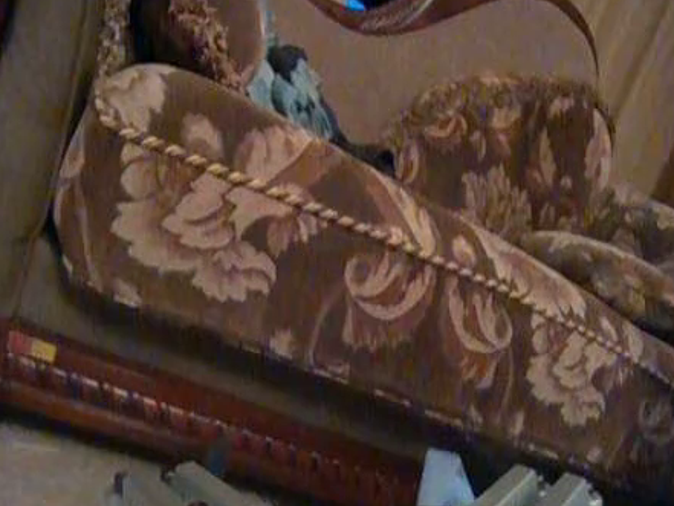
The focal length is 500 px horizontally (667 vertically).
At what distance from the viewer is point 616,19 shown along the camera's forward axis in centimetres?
252.8

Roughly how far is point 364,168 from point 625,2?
8.000 ft

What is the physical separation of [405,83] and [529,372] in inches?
38.53

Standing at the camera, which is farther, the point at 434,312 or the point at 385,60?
the point at 385,60

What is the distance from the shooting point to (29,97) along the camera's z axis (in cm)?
55.4

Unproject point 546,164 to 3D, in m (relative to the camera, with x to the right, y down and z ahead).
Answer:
(0.627, -0.198, 1.516)

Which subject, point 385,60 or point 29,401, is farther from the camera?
point 385,60

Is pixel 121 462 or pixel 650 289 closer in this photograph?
pixel 121 462

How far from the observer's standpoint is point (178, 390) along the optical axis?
69.9 centimetres

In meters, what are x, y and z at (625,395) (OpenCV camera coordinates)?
(0.498, 0.184, 0.859)

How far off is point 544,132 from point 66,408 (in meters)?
1.375

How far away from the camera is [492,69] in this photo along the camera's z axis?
162.1 cm

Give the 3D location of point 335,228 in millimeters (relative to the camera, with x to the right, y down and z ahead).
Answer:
(-2, -23, 633)

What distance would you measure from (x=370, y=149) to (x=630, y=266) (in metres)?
0.645

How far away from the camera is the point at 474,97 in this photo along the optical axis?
142.4 centimetres

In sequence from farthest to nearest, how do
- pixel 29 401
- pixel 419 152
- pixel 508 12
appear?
1. pixel 508 12
2. pixel 419 152
3. pixel 29 401

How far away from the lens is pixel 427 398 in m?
0.714

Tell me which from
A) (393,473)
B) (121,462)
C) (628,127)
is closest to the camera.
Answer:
(121,462)

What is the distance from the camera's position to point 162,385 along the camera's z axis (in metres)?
0.691

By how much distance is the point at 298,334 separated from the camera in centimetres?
63.3

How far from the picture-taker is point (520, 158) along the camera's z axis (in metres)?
1.470

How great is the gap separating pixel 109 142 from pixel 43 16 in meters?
0.128

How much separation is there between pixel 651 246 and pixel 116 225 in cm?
143.5
